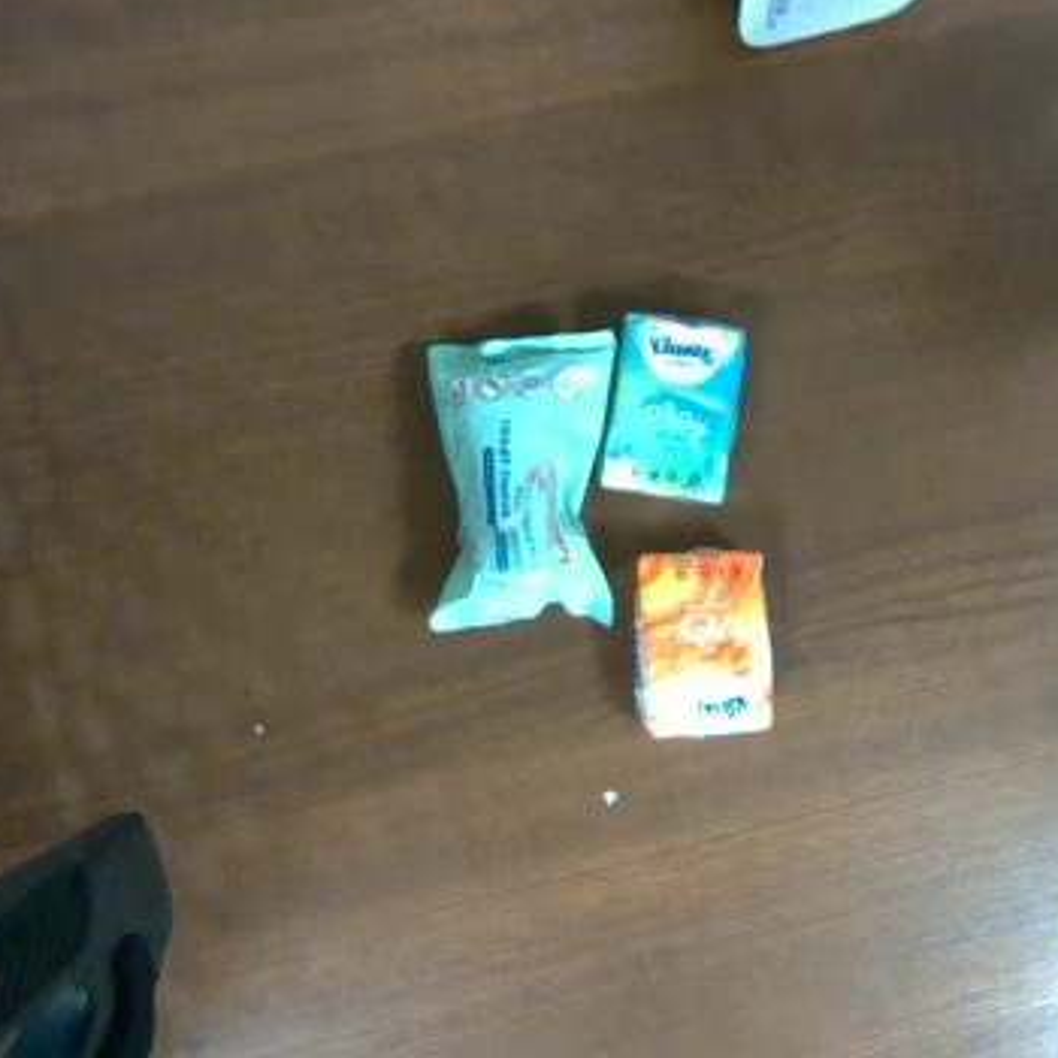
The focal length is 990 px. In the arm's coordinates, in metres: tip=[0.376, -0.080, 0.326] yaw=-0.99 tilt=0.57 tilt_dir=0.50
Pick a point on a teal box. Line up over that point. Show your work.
Teal box: pixel (678, 364)
Where the gripper would land: (614, 678)
Error right in the image ≈ 0.024 m
Error up in the image ≈ 0.131 m
Image right, in the arm's axes = (cos(yaw), sin(yaw)) = (cos(-0.99), sin(-0.99)) = (0.549, -0.836)
Image up, in the arm's axes = (-sin(yaw), cos(yaw)) = (0.836, 0.549)
Move = error right × image right + error up × image up = 0.024 × (0.549, -0.836) + 0.131 × (0.836, 0.549) = (0.123, 0.052) m
Target = tip + move = (0.376, -0.080) + (0.123, 0.052) = (0.499, -0.028) m
Distance to move = √(0.123² + 0.052²) = 0.134 m
Lined up already (within 0.02 m)? 0.134 ≥ 0.02, so no
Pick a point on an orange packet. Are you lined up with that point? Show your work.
Orange packet: pixel (705, 696)
Where the gripper would land: (614, 678)
Error right in the image ≈ 0.037 m
Error up in the image ≈ -0.006 m
Image right, in the arm's axes = (cos(yaw), sin(yaw)) = (cos(-0.99), sin(-0.99)) = (0.549, -0.836)
Image up, in the arm's axes = (-sin(yaw), cos(yaw)) = (0.836, 0.549)
Move = error right × image right + error up × image up = 0.037 × (0.549, -0.836) + (-0.006) × (0.836, 0.549) = (0.015, -0.034) m
Target = tip + move = (0.376, -0.080) + (0.015, -0.034) = (0.391, -0.114) m
Distance to move = √(0.015² + (-0.034)²) = 0.037 m
Lined up (within 0.02 m)? 0.037 ≥ 0.02, so no
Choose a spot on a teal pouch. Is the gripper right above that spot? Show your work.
Teal pouch: pixel (518, 388)
Where the gripper would land: (614, 678)
Error right in the image ≈ -0.041 m
Error up in the image ≈ 0.116 m
Image right, in the arm's axes = (cos(yaw), sin(yaw)) = (cos(-0.99), sin(-0.99)) = (0.549, -0.836)
Image up, in the arm's axes = (-sin(yaw), cos(yaw)) = (0.836, 0.549)
Move = error right × image right + error up × image up = -0.041 × (0.549, -0.836) + 0.116 × (0.836, 0.549) = (0.074, 0.098) m
Target = tip + move = (0.376, -0.080) + (0.074, 0.098) = (0.450, 0.018) m
Distance to move = √(0.074² + 0.098²) = 0.123 m
Lined up (within 0.02 m)? 0.123 ≥ 0.02, so no
